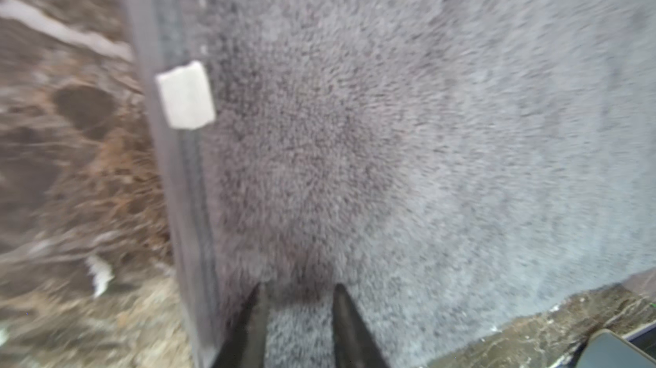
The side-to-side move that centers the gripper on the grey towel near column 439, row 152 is five centimetres right.
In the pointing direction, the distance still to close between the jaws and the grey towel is three centimetres.
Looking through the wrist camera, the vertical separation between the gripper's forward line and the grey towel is four centimetres up.
